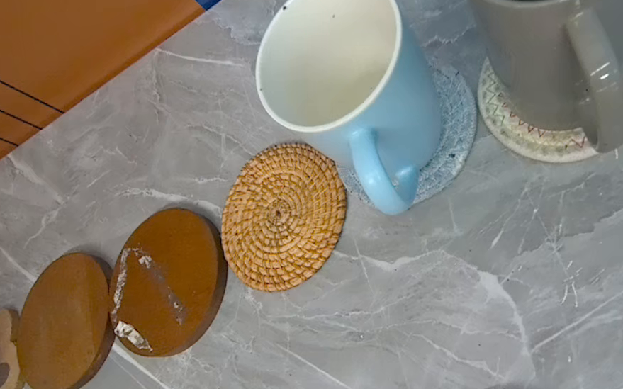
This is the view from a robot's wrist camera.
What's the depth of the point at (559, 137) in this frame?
26.8 cm
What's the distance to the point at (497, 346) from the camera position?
25.9 cm
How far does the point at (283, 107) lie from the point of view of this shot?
26.3 cm
